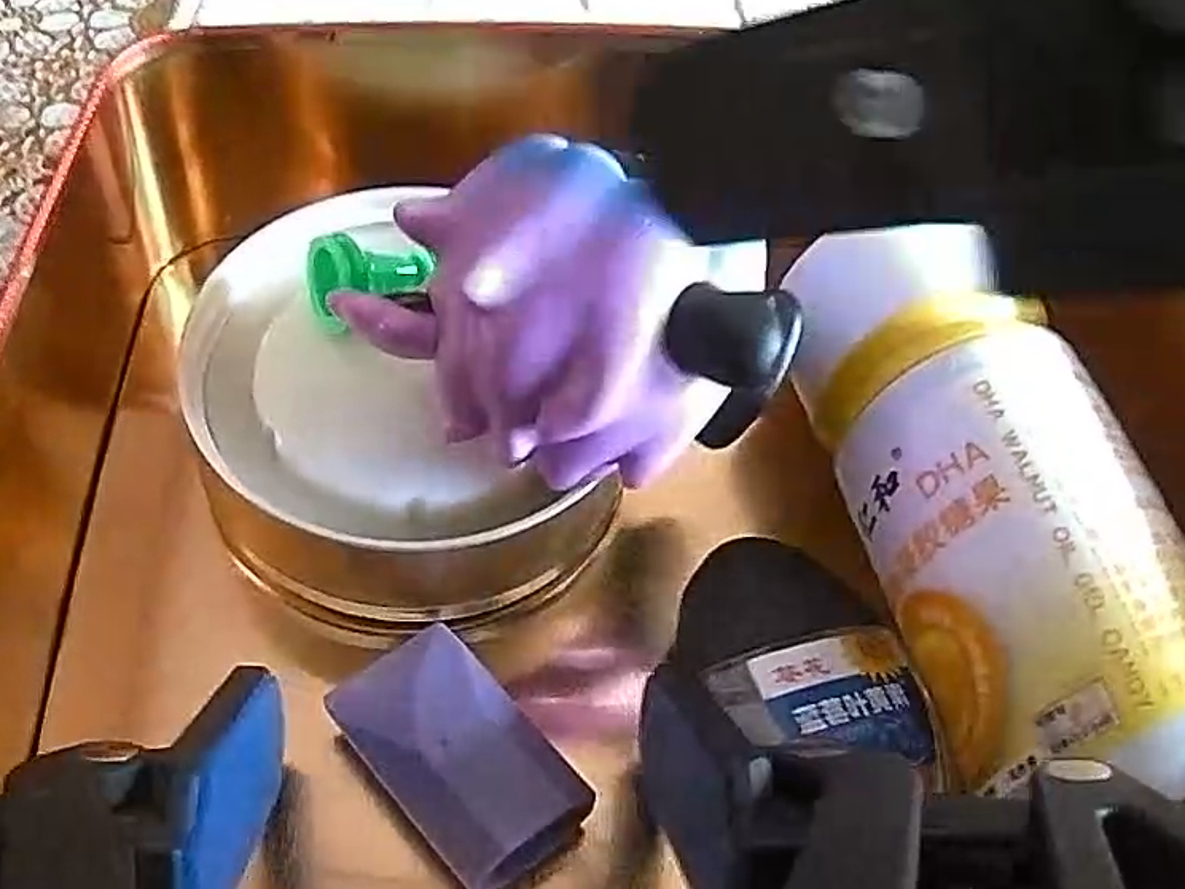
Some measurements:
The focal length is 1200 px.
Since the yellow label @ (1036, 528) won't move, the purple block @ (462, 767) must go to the right in the image to meet it.
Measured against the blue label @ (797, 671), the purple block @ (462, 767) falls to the left in the image.
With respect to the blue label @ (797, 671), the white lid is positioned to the left in the frame.
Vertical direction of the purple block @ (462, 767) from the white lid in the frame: down
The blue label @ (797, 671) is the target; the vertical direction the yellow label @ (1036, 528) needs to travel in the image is down.
